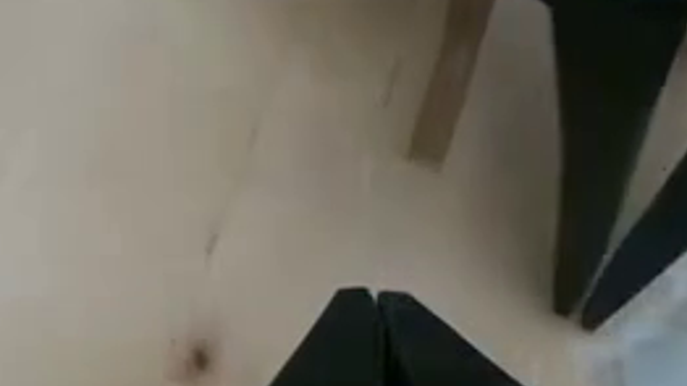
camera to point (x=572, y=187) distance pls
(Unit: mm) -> about 180 millimetres
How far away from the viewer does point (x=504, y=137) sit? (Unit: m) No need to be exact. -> about 0.20 metres
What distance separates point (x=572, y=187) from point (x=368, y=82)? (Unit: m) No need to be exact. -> about 0.05 metres
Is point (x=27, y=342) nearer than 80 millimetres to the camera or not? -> no
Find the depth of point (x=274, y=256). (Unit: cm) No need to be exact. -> about 19 centimetres
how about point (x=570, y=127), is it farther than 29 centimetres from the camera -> no
